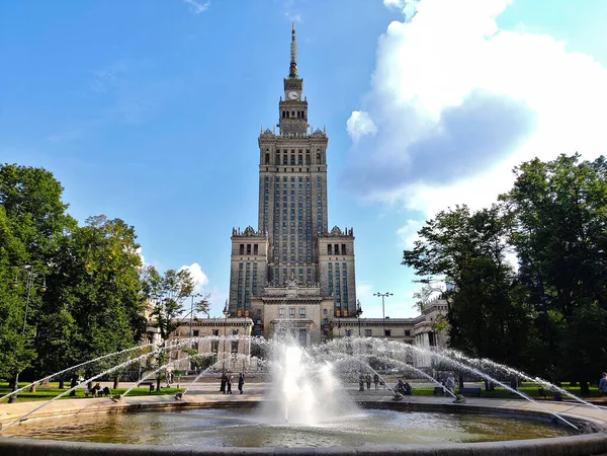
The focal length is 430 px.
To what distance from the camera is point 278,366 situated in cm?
2698

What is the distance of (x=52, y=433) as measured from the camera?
52.8 feet

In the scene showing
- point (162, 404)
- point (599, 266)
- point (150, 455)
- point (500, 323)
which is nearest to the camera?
point (150, 455)

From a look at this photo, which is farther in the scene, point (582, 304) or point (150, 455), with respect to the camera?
point (582, 304)

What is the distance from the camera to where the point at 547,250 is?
109 feet

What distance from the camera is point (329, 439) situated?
1459cm

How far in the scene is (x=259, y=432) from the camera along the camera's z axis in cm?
1627

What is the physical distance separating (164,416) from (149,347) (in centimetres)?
2212

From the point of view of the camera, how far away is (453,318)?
44062 millimetres

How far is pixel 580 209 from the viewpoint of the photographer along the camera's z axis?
1319 inches

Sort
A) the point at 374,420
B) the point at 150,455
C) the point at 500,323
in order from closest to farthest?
1. the point at 150,455
2. the point at 374,420
3. the point at 500,323

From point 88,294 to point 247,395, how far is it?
16737 mm

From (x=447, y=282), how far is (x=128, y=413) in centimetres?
3454

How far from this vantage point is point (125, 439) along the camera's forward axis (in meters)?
14.7

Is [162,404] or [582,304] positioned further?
[582,304]

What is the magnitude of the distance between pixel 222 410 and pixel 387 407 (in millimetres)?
10172

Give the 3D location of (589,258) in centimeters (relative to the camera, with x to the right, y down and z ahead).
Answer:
(2135, 230, 3216)

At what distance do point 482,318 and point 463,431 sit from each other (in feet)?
74.2

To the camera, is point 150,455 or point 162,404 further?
point 162,404

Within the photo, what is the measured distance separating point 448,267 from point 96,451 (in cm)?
4174

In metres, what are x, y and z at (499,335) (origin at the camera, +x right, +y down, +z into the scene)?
(16.88, 9.29, 37.12)

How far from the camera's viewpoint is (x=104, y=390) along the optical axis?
31.8m

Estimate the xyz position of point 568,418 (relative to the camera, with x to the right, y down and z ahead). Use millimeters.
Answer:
(10774, 7725, 17531)
